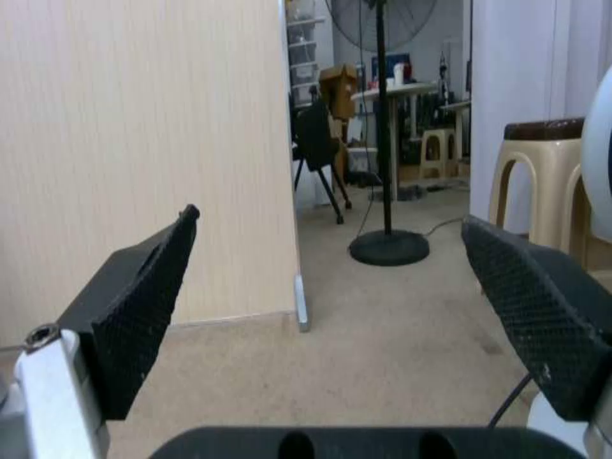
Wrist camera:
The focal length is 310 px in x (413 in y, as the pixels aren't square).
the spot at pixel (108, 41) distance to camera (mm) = 1009
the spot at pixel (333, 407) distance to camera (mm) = 748
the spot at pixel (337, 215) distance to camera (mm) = 2272
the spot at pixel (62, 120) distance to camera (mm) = 1033
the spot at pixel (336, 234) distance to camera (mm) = 2021
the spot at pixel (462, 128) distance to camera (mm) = 4387
